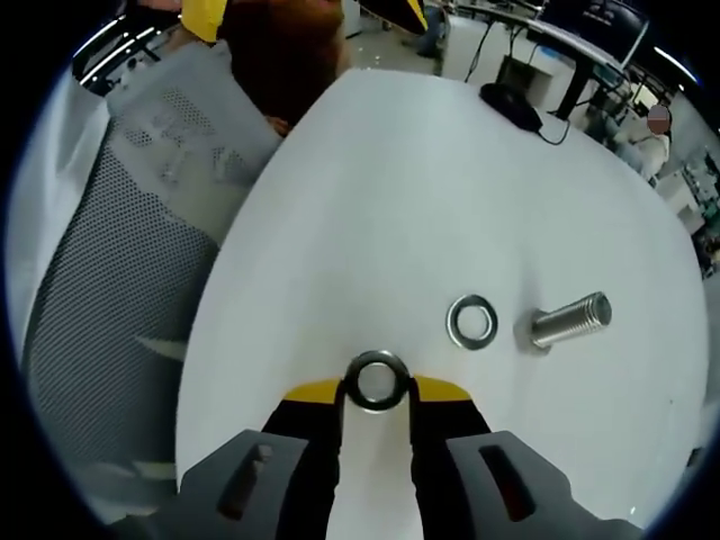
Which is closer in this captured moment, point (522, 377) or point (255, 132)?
point (522, 377)

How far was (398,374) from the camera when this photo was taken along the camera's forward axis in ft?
0.405

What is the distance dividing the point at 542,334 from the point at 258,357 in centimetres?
17.6

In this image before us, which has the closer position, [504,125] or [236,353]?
[236,353]

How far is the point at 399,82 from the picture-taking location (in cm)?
26.9

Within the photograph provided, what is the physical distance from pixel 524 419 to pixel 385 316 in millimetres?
120

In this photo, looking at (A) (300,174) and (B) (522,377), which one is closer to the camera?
(B) (522,377)

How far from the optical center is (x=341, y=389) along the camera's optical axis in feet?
0.324

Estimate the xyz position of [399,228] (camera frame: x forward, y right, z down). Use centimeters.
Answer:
(16.6, 2.2, -3.2)

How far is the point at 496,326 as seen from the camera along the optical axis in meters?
0.136

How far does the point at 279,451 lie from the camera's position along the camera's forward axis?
4.8cm

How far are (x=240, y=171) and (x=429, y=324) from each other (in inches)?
8.87

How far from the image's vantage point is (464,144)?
0.205 m

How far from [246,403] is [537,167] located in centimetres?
34.0

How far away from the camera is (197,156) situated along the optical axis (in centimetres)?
16.0

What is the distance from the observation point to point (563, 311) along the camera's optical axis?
0.098 metres

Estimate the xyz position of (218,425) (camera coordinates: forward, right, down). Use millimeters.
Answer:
(114, -102, 103)

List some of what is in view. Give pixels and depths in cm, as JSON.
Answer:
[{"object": "washer", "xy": [377, 381], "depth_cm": 12.8}]
